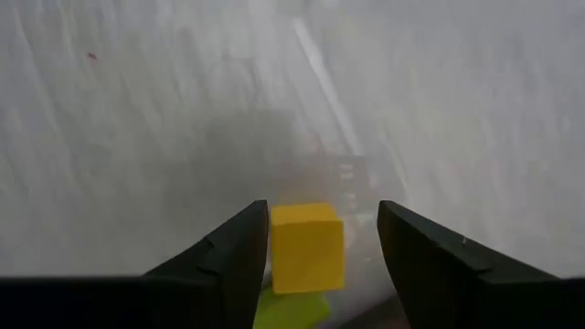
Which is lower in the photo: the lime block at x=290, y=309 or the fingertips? The lime block at x=290, y=309.
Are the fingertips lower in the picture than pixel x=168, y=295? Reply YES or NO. NO.
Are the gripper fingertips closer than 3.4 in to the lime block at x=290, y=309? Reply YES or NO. YES.
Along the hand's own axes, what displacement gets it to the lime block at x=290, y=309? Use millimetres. 12 mm left, 59 mm down, 13 mm forward.
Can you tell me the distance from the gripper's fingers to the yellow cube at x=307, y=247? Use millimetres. Approximately 22 mm.
